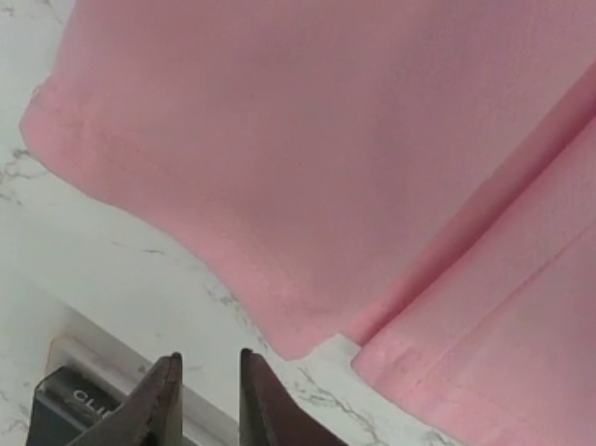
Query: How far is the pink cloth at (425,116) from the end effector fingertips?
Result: 87 mm
